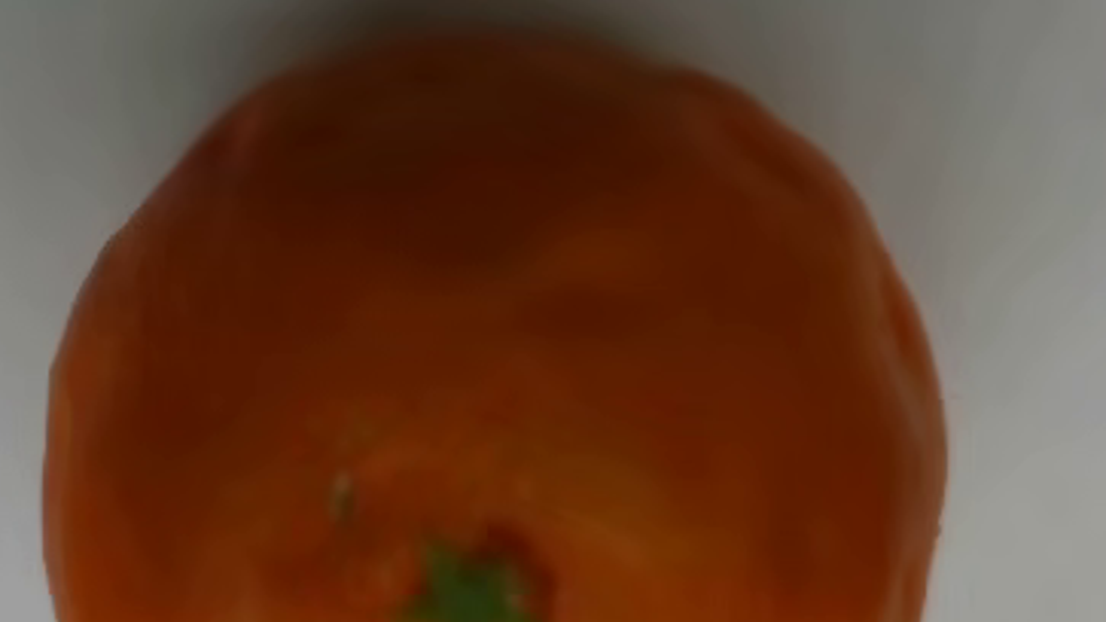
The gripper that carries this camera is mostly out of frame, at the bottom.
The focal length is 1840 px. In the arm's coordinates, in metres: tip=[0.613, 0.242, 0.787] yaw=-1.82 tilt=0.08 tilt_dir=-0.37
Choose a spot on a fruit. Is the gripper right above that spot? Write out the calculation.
Fruit: pixel (498, 452)
Spot straight below the gripper: (546, 576)
Offset right in the picture ≈ -0.003 m
Offset up in the picture ≈ 0.008 m
Picture right, in the arm's axes = (cos(yaw), sin(yaw)) = (cos(-1.82), sin(-1.82)) = (-0.247, -0.969)
Picture up, in the arm's axes = (-sin(yaw), cos(yaw)) = (0.969, -0.247)
Move = offset right × picture right + offset up × picture up = -0.003 × (-0.247, -0.969) + 0.008 × (0.969, -0.247) = (0.008, 0.001) m
New position = tip + move = (0.613, 0.242) + (0.008, 0.001) = (0.621, 0.243) m
Distance to move = √(0.008² + 0.001²) = 0.008 m
Lined up (within 0.02 m)? 0.008 < 0.02, so yes
